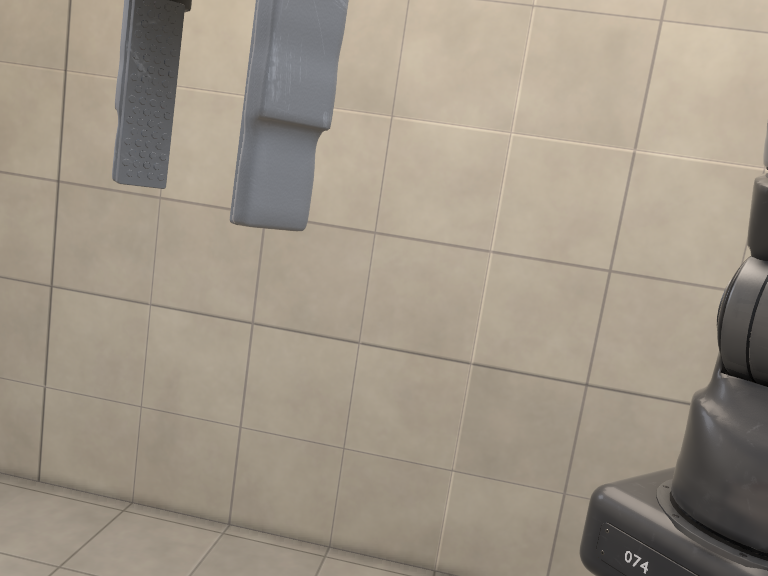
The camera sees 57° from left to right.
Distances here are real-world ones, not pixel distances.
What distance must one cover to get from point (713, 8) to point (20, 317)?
6.552 ft

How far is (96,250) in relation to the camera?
196.7 cm

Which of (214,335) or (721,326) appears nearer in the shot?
(721,326)

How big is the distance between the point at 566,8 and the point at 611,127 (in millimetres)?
302

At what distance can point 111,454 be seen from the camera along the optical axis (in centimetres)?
205.5

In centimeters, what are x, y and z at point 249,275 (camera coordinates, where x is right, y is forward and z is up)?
(-36.4, 190.6, 3.4)

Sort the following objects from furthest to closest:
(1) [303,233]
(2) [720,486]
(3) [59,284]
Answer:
1. (3) [59,284]
2. (1) [303,233]
3. (2) [720,486]

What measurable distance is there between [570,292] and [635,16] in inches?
26.48

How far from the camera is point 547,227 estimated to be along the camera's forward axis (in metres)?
1.763

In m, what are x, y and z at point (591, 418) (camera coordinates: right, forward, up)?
(0.535, 1.816, -0.337)

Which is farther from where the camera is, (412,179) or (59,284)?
(59,284)

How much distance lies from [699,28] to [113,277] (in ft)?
5.356

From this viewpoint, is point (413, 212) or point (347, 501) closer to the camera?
point (413, 212)

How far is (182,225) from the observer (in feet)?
6.284

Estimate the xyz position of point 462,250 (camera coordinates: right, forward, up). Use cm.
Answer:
(20.1, 180.5, 9.6)

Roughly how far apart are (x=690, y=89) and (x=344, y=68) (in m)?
0.837

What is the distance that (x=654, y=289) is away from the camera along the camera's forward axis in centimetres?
174.4

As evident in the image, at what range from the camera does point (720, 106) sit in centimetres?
165.8

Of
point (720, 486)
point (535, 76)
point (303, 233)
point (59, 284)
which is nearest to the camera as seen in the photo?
point (720, 486)

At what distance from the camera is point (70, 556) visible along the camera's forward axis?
1.774 meters

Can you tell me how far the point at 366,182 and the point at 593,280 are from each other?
626mm

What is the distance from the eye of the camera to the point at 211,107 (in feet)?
6.082

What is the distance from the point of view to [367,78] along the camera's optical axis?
1.778 meters
